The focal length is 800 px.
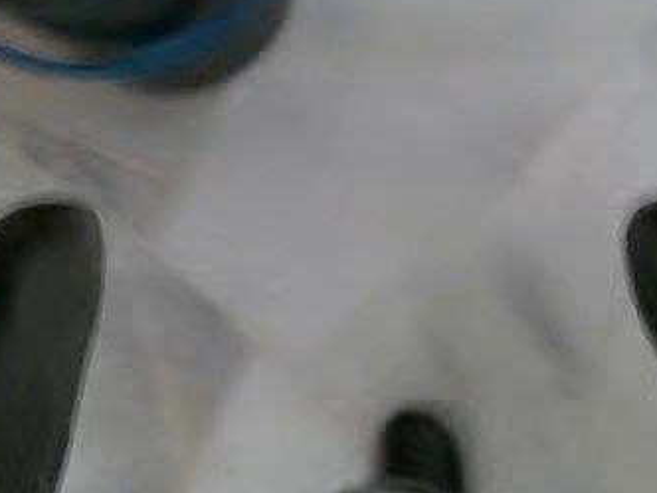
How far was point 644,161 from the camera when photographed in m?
0.637

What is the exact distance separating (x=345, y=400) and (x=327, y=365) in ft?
0.101

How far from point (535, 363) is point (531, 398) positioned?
27 millimetres

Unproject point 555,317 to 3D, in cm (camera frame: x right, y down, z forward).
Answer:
(17.0, 5.2, 63.6)

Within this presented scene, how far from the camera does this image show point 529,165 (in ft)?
2.124

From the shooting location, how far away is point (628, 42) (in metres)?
0.645

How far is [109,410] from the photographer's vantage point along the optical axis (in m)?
0.686

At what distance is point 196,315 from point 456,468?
0.772 feet

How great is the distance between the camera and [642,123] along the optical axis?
0.639 metres

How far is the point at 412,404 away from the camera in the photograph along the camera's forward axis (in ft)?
2.123

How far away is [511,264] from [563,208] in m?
0.059

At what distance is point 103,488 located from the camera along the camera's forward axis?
2.251 feet

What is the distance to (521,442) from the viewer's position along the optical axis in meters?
0.633

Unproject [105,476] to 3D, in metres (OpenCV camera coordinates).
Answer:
(-0.189, 0.192, 0.686)

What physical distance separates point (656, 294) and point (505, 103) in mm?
574

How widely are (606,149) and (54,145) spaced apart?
473 millimetres

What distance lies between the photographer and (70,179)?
2.321 feet

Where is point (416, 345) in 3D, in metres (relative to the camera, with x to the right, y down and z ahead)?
(0.067, 0.075, 0.649)
